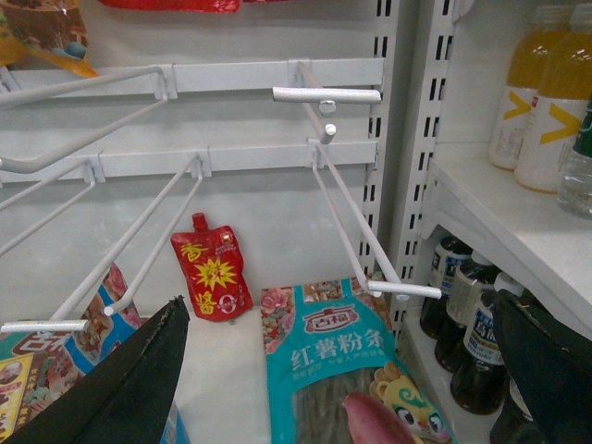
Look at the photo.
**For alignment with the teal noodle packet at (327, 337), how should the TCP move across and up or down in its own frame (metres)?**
Right: 0.02 metres and down: 0.30 metres.

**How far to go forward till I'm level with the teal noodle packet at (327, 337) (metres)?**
0.28 metres.

